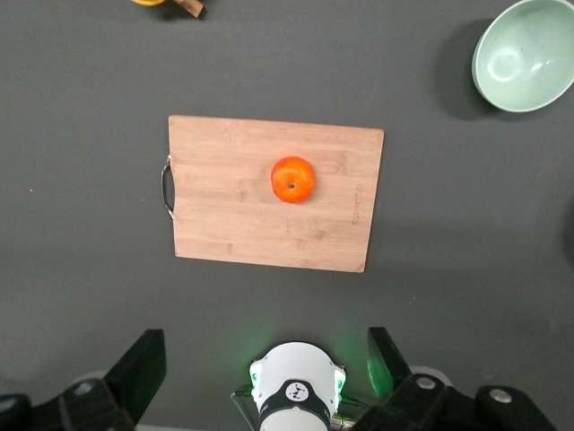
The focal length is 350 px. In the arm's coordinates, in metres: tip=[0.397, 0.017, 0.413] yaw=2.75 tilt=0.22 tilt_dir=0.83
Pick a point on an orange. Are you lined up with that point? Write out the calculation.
Orange: at (291, 172)
Where the gripper would land: (301, 190)
Gap right in the image ≈ -0.013 m
Gap up in the image ≈ 0.025 m
Image right, in the arm's axes = (cos(yaw), sin(yaw)) = (cos(2.75), sin(2.75)) = (-0.924, 0.382)
Image up, in the arm's axes = (-sin(yaw), cos(yaw)) = (-0.382, -0.924)
Move = gap right × image right + gap up × image up = -0.013 × (-0.924, 0.382) + 0.025 × (-0.382, -0.924) = (0.002, -0.028) m
New position = tip + move = (0.397, 0.017) + (0.002, -0.028) = (0.399, -0.011) m
Length of the move = √(0.002² + (-0.028)²) = 0.028 m
Lined up (within 0.02 m)? 0.028 ≥ 0.02, so no
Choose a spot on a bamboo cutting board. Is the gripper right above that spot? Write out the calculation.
Bamboo cutting board: at (230, 219)
Where the gripper would land: (301, 190)
Gap right in the image ≈ -0.121 m
Gap up in the image ≈ -0.061 m
Image right, in the arm's axes = (cos(yaw), sin(yaw)) = (cos(2.75), sin(2.75)) = (-0.924, 0.382)
Image up, in the arm's axes = (-sin(yaw), cos(yaw)) = (-0.382, -0.924)
Move = gap right × image right + gap up × image up = -0.121 × (-0.924, 0.382) + (-0.061) × (-0.382, -0.924) = (0.135, 0.010) m
New position = tip + move = (0.397, 0.017) + (0.135, 0.010) = (0.532, 0.027) m
Length of the move = √(0.135² + 0.010²) = 0.135 m
Lined up (within 0.02 m)? 0.135 ≥ 0.02, so no
